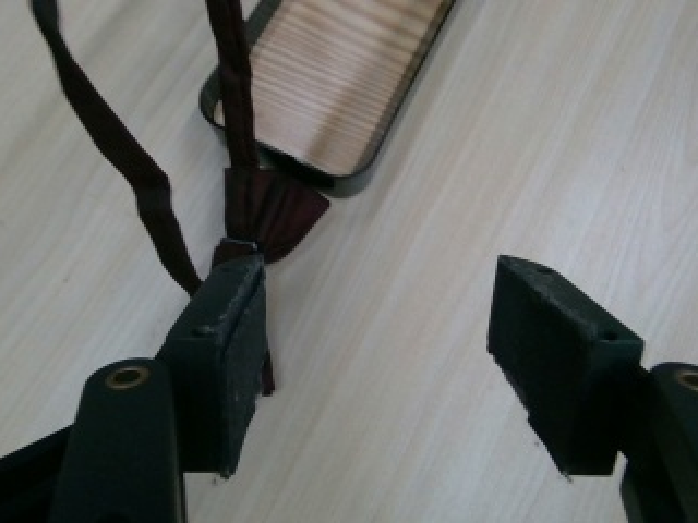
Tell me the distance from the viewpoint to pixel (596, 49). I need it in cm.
28.8
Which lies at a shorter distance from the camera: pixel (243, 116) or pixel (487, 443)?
pixel (243, 116)
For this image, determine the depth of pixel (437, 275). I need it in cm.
25.3
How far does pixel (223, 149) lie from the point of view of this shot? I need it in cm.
26.8
